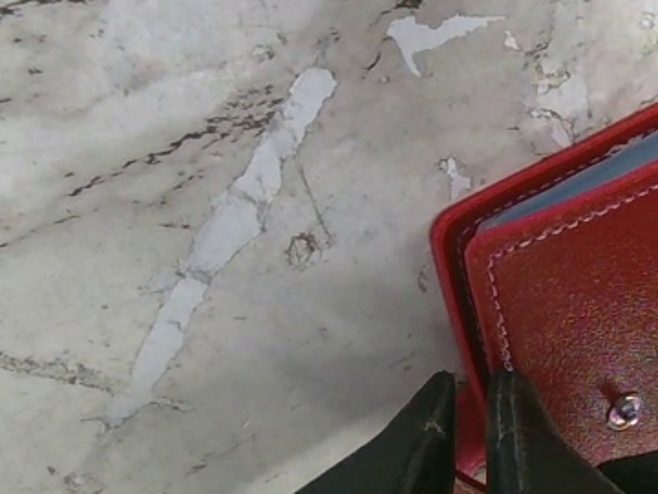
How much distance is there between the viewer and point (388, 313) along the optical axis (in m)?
0.146

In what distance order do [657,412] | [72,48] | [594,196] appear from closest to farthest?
1. [72,48]
2. [594,196]
3. [657,412]

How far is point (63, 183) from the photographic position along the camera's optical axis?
11.5 cm

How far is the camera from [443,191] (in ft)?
0.459

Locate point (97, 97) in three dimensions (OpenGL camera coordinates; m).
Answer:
(-0.029, 0.019, -0.113)

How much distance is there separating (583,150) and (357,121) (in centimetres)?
4.6

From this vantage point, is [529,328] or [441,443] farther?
[529,328]

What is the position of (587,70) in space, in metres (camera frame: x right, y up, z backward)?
(0.048, 0.033, -0.143)

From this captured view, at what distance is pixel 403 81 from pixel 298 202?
2.5cm

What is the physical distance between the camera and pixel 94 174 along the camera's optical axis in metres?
0.116

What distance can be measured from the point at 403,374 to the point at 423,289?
1.8 centimetres

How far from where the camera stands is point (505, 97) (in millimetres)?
138

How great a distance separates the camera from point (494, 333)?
0.136 m

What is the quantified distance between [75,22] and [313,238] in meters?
0.046

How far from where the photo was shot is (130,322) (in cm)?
12.7

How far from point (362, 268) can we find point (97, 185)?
0.044 m

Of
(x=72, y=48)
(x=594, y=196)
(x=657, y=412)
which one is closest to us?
(x=72, y=48)

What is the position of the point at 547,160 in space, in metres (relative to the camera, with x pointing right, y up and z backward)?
(0.041, 0.017, -0.146)

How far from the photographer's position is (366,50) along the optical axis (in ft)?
0.409

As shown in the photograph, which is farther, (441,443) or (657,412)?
(657,412)

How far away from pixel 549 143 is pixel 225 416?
0.248ft

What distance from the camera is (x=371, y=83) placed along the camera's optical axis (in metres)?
0.127
